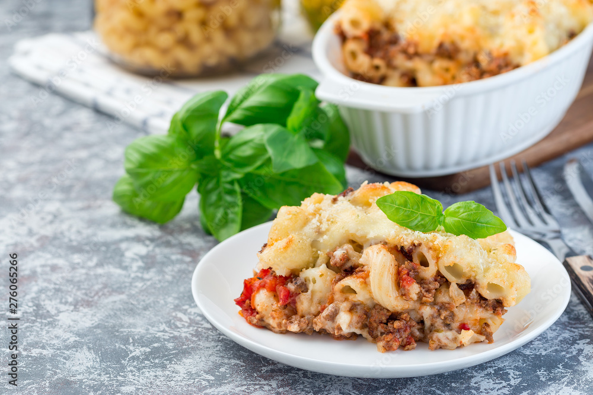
Comparing the fresh basil sprig at (238, 161) with the white plate, the nearer to the camera is the white plate.
The physical length of the slice of macaroni casserole at (379, 277) comes to roughly 13 centimetres.
The distance between the camera and the slice of macaroni casserole at (379, 277) comes out to 46 centimetres.
A ruler laid along the white plate would read about 17 centimetres.
